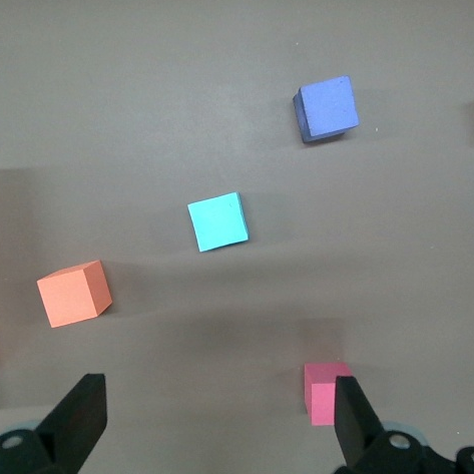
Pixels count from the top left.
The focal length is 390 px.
Operator: With a dark bar growing down from the image's top, would the free blue block seen at (x=325, y=103) stay uncovered longer than the orange cube seen at (x=75, y=293)?
Robot: No.
Operator: Suppose this picture is shown in an ordinary, unmirrored preview. Does the pink cube seen at (x=320, y=376) appear on the left or right side of the orange cube seen at (x=75, y=293)?
Robot: Right.
Operator: Suppose the pink cube seen at (x=320, y=376) stays put and the orange cube seen at (x=75, y=293) is blown toward it. Would the orange cube seen at (x=75, y=293) drift to the right in the photo?
Robot: Yes.
Operator: Moving sideways at a steady speed, the free blue block seen at (x=325, y=103) would exit the picture slowest by heading which way, left or right?
Robot: Left.
Operator: If the robot turns its camera a little to the left, does the free blue block seen at (x=325, y=103) move toward the middle of the view?
Robot: No.
